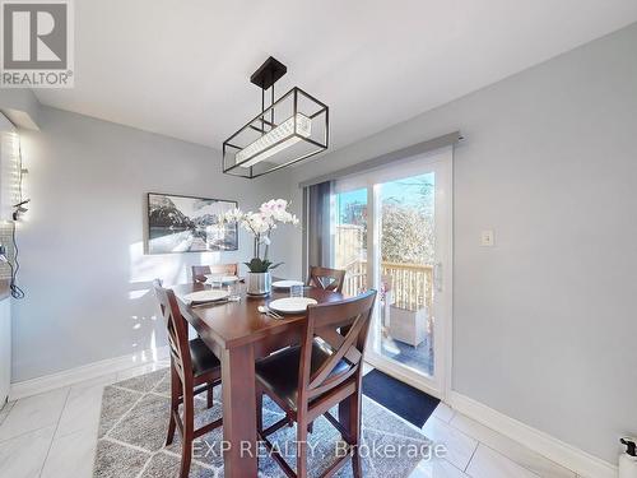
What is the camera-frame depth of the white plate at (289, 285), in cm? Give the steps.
Edge pixels: (271, 285), (303, 283)
Real size parallel to the image plane: about 25.6 cm
Size in the image = sqrt((303 - 271)^2 + (285 - 283)^2) = 32 px
Focal length: about 240 px
Distance from the camera = focal length * real size / size in the image = 240 * 25.6 / 32 = 192.0 cm
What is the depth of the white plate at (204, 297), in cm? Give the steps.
Edge pixels: (183, 299), (230, 293)
Real size parallel to the image plane: about 29.2 cm
Size in the image = sqrt((230 - 183)^2 + (299 - 293)^2) = 47 px
Distance from the camera = focal length * real size / size in the image = 240 * 29.2 / 47 = 149.1 cm
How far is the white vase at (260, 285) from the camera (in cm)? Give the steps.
Edge pixels: (245, 283), (271, 283)
Real size parallel to the image plane: about 17.6 cm
Size in the image = 271 - 245 = 26 px
Distance from the camera = focal length * real size / size in the image = 240 * 17.6 / 26 = 162.5 cm
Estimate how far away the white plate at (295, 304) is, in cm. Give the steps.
Edge pixels: (268, 303), (317, 303)
Real size parallel to the image plane: about 27.4 cm
Size in the image = 317 - 268 = 49 px
Distance from the camera = focal length * real size / size in the image = 240 * 27.4 / 49 = 134.2 cm
